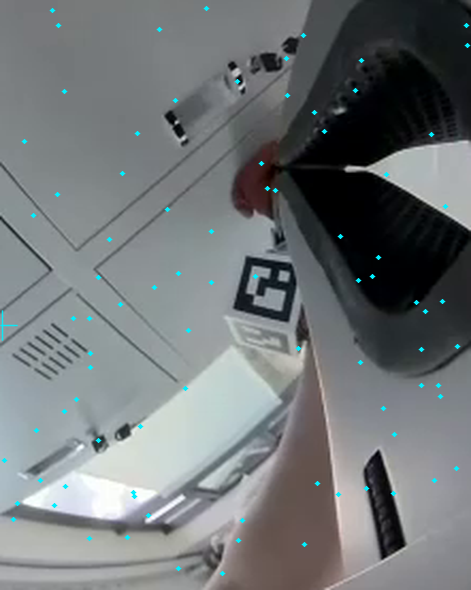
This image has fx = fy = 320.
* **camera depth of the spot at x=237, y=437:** 119 inches.
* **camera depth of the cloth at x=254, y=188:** 14 inches.
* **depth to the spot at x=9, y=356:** 11 inches.
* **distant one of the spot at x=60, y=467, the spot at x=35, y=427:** The spot at x=60, y=467.
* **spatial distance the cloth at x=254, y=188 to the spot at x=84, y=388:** 12 inches.
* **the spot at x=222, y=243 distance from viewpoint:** 16 inches.
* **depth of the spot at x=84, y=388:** 15 inches.
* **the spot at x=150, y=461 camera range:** 92 inches.
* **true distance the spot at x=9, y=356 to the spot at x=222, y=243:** 11 inches.
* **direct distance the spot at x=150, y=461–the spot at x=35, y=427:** 89 inches.
